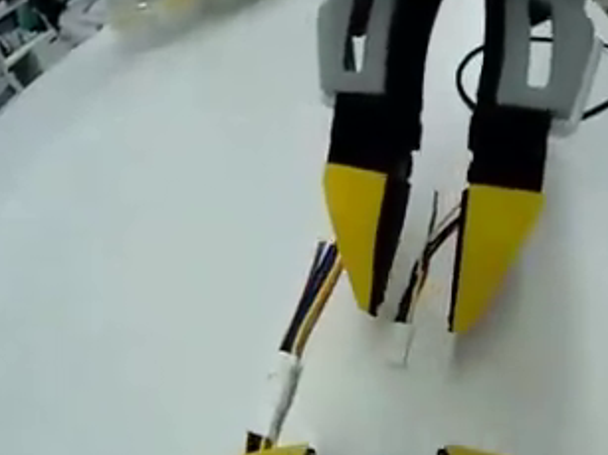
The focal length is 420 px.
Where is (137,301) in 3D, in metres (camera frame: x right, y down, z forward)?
(-0.092, 0.038, 0.214)

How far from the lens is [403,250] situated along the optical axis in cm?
19.0

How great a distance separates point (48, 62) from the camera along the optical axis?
2.900 meters

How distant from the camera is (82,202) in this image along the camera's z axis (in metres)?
0.310

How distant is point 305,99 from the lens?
1.036 ft

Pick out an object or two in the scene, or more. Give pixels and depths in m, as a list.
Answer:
- white bench (54, 359): 0.203 m

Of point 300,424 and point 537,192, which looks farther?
point 300,424

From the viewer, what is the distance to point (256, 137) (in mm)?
294

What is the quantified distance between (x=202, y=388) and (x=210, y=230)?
96 millimetres

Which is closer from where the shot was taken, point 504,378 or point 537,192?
point 537,192

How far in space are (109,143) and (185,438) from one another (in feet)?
1.015

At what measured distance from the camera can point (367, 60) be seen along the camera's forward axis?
11.7 centimetres

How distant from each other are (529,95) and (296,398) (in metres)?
0.134

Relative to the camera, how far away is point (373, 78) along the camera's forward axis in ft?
0.384

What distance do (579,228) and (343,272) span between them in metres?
0.116

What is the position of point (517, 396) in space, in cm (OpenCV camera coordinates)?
(7.5, 6.1, 12.7)

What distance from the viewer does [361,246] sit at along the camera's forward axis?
127 millimetres

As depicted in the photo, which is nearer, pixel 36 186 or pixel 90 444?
pixel 90 444
